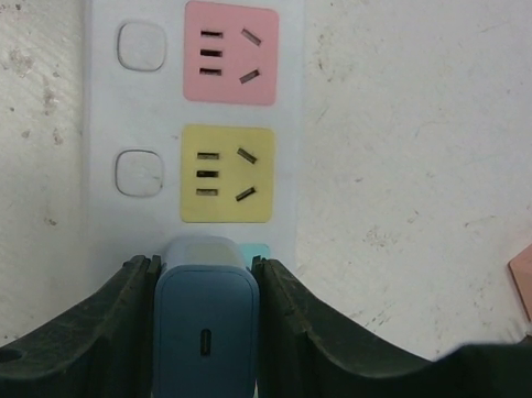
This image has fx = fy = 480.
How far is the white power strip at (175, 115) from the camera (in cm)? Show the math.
Actual span ≈ 9.1 cm
Endpoints: (85, 114), (301, 117)
Apparent span = √((301 - 85)² + (117 - 114)²) = 216 px
Depth = focal length · actual span / apparent span = 480 · 9.1 / 216 = 20.2 cm
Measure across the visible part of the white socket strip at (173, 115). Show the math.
Actual span ≈ 9.1 cm
Endpoints: (85, 115), (300, 117)
Apparent span = √((300 - 85)² + (117 - 115)²) = 215 px
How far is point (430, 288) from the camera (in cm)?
24.5
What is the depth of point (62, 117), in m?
0.181
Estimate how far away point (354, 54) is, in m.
0.219
